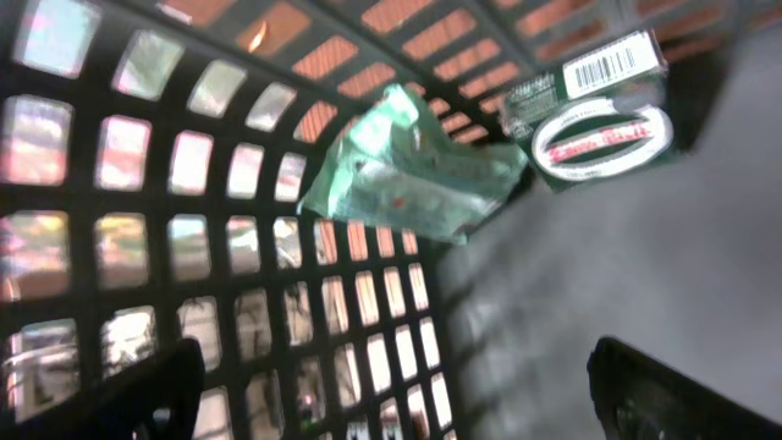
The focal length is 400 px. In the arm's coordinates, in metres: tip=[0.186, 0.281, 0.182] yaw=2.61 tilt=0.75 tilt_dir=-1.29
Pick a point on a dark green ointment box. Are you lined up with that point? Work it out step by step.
Dark green ointment box: pixel (584, 117)
Spot straight below the gripper: (548, 288)
Gap right in the image: about 0.027 m
Gap up in the image: about 0.082 m
Image right, in the arm's axes = (cos(yaw), sin(yaw)) = (cos(2.61), sin(2.61)) = (-0.862, 0.507)
Image up, in the arm's axes = (-sin(yaw), cos(yaw)) = (-0.507, -0.862)
Move = gap right * image right + gap up * image up = 0.027 * (-0.862, 0.507) + 0.082 * (-0.507, -0.862) = (-0.065, -0.057) m
Target = tip + move = (0.186, 0.281) + (-0.065, -0.057) = (0.121, 0.224) m
Distance to move = sqrt((-0.065)^2 + (-0.057)^2) = 0.086 m
Lined up (within 0.02 m)? 0.086 >= 0.02, so no
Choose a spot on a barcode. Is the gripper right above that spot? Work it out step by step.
Barcode: pixel (626, 59)
Spot straight below the gripper: (548, 288)
Gap right in the image: about 0.044 m
Gap up in the image: about 0.101 m
Image right, in the arm's axes = (cos(yaw), sin(yaw)) = (cos(2.61), sin(2.61)) = (-0.862, 0.507)
Image up, in the arm's axes = (-sin(yaw), cos(yaw)) = (-0.507, -0.862)
Move = gap right * image right + gap up * image up = 0.044 * (-0.862, 0.507) + 0.101 * (-0.507, -0.862) = (-0.089, -0.065) m
Target = tip + move = (0.186, 0.281) + (-0.089, -0.065) = (0.097, 0.216) m
Distance to move = sqrt((-0.089)^2 + (-0.065)^2) = 0.110 m
Lined up (within 0.02 m)? 0.110 >= 0.02, so no
